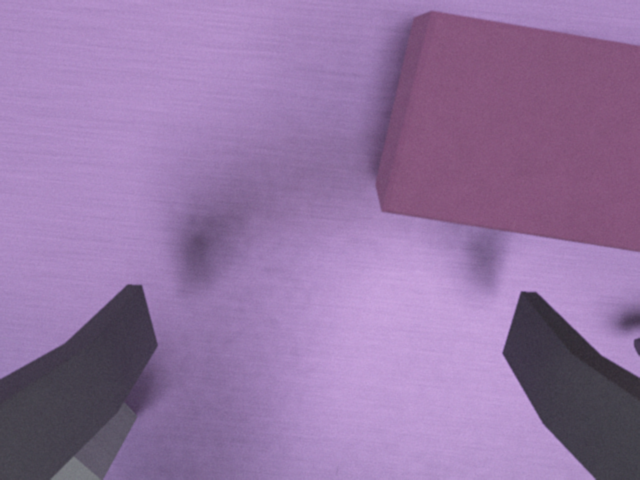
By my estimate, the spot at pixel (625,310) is 4 in from the camera.
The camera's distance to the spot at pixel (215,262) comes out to 4 in.
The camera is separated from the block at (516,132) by 3 in.
